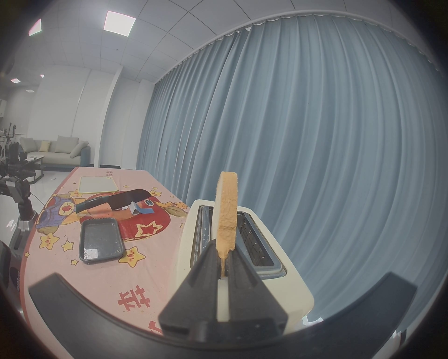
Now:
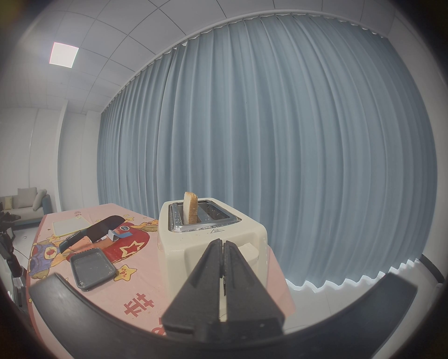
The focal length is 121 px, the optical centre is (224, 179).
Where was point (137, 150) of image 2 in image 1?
[182, 126]
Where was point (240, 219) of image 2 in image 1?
[285, 271]
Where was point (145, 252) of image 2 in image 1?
[161, 238]
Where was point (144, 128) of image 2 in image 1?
[194, 106]
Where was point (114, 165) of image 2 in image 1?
[158, 135]
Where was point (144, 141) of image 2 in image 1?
[191, 119]
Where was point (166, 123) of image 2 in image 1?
[217, 106]
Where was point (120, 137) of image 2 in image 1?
[169, 110]
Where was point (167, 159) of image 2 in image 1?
[210, 142]
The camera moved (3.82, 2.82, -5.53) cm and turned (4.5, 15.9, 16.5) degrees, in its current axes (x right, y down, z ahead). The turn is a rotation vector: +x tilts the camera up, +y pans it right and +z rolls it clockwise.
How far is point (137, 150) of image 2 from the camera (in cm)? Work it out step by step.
Match in image 1: (182, 126)
Lens distortion: too large to triangulate
Depth by eye ≈ 139.0 cm
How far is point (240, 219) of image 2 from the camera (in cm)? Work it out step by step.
Match in image 1: (285, 271)
Lens distortion: too large to triangulate
Depth by eye ≈ 16.2 cm
